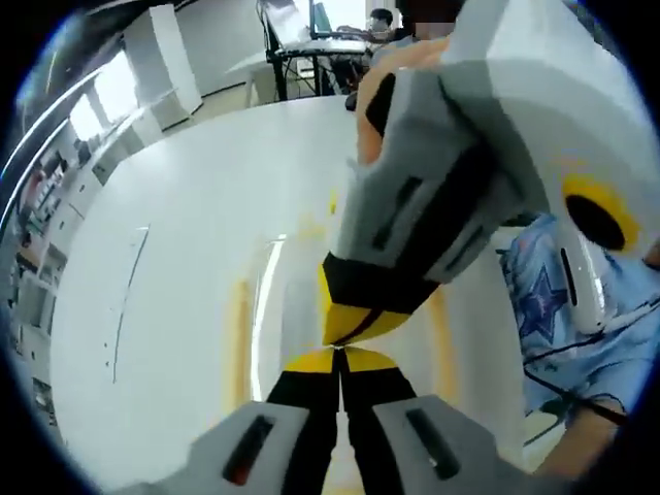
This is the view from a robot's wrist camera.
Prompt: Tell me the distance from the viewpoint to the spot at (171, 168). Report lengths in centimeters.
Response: 40.2

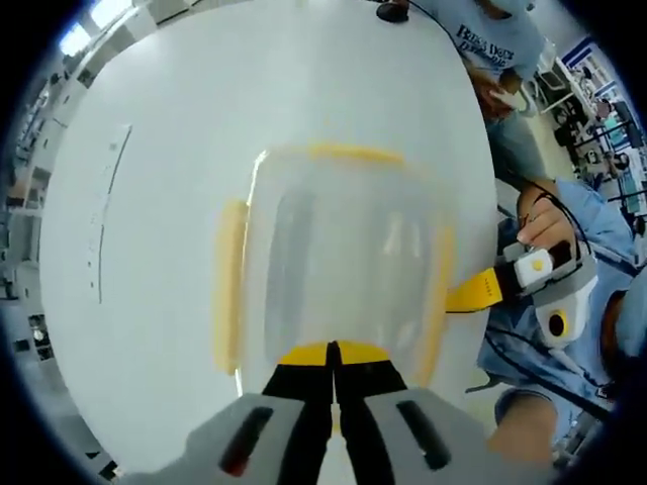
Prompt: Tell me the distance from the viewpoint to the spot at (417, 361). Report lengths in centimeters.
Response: 19.5

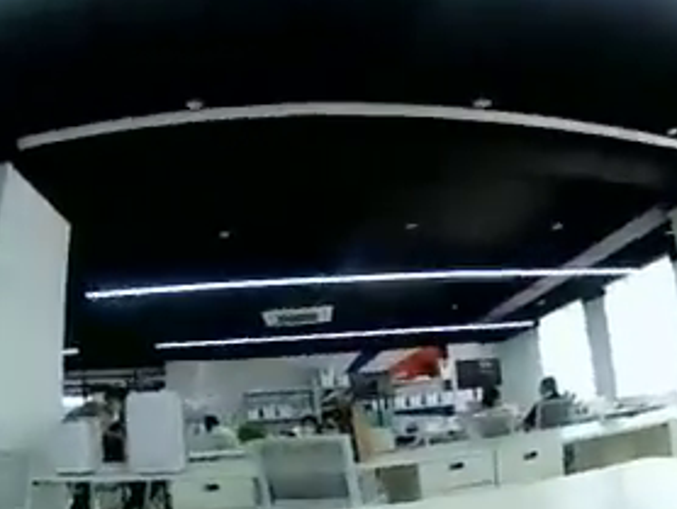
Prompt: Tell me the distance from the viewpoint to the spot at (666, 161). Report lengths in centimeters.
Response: 354.8

